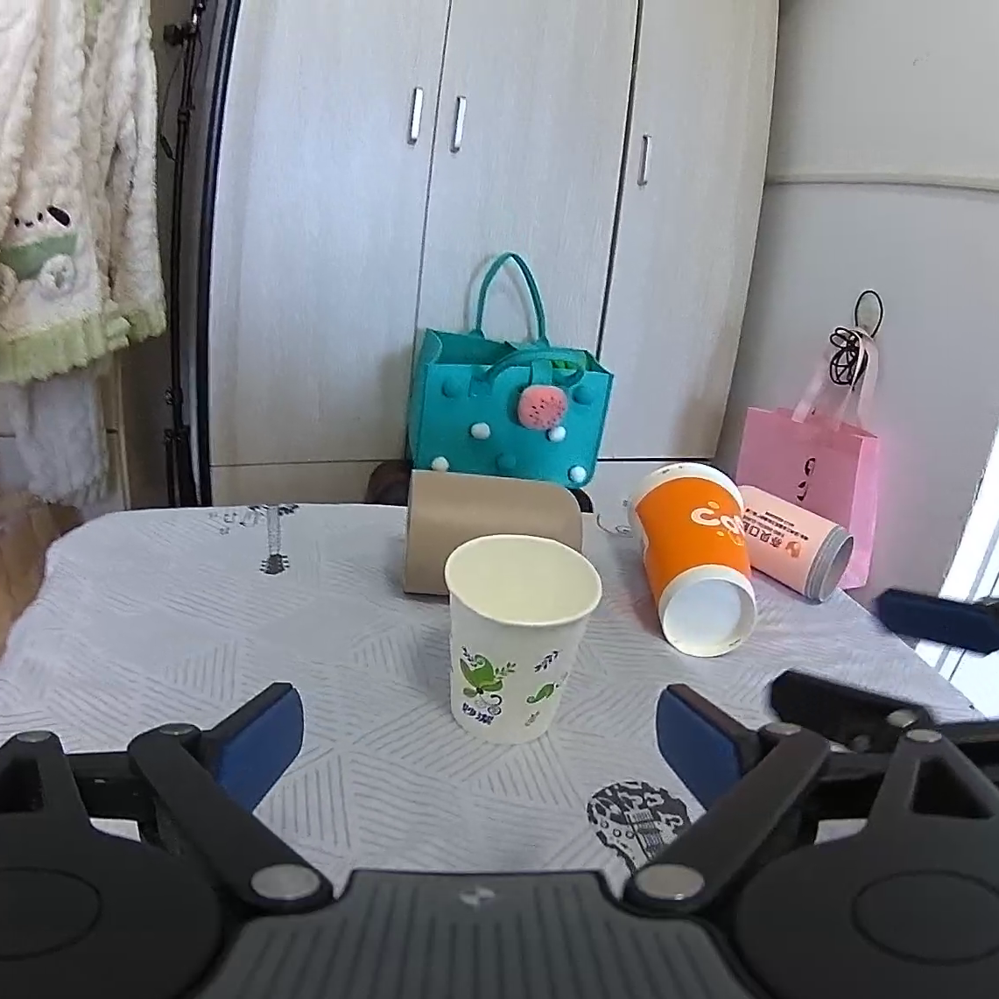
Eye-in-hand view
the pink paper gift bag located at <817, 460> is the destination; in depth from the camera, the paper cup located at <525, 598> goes farther
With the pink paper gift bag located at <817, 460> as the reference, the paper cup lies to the left in the picture.
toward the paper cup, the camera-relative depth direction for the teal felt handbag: closer
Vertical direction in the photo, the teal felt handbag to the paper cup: down.
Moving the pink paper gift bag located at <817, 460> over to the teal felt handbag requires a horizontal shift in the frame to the left.
